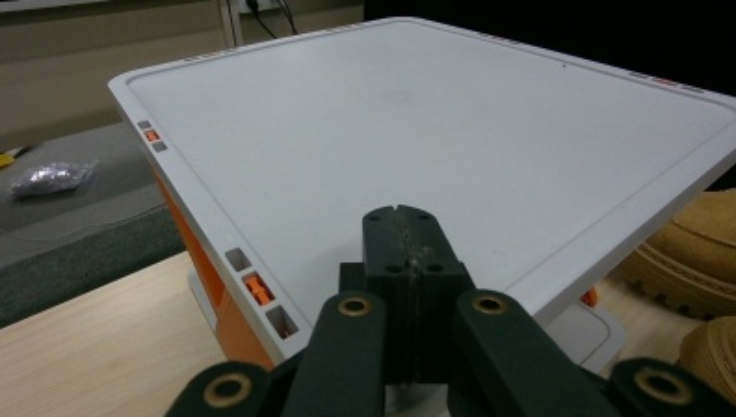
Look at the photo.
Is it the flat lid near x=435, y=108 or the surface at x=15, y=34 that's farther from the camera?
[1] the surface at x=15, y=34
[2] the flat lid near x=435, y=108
1
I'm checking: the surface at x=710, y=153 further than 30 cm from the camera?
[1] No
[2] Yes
1
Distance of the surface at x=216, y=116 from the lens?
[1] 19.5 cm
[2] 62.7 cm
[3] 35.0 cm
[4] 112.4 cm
1
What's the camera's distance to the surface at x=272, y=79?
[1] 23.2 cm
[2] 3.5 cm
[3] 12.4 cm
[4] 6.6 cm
1
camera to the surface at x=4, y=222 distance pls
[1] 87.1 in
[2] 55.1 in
2
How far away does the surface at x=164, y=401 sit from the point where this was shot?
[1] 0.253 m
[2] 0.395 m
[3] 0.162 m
1
